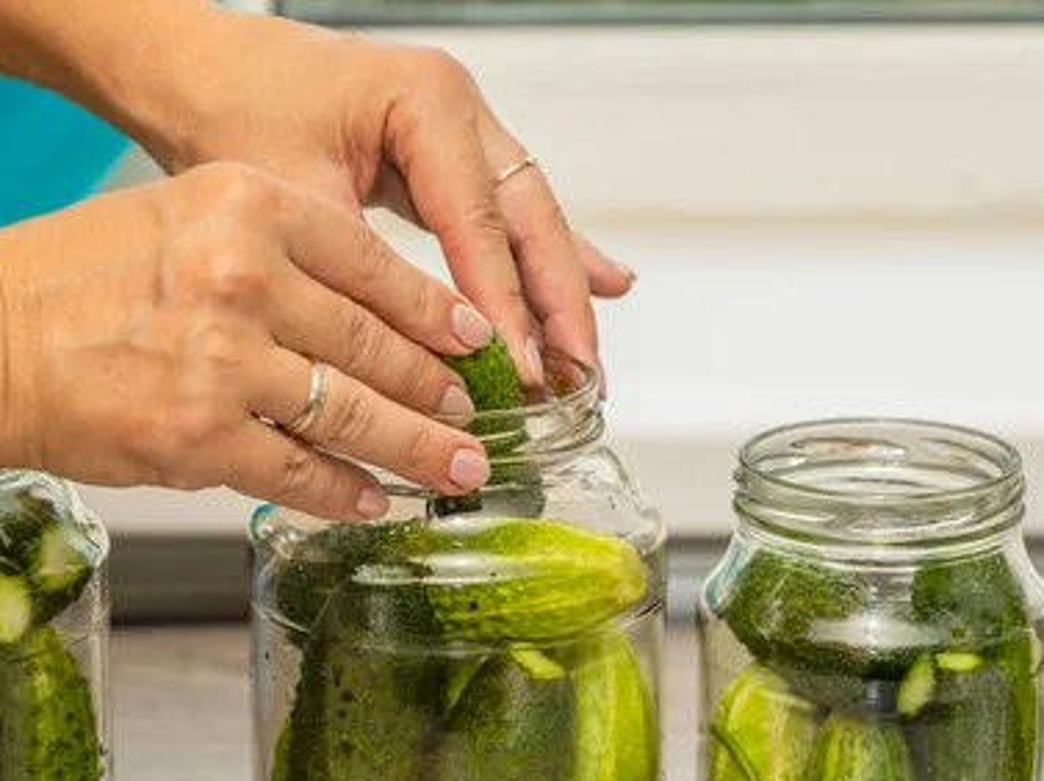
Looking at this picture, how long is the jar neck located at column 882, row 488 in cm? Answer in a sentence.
At its longest, the jar neck located at column 882, row 488 measures roughly 8.1 cm.

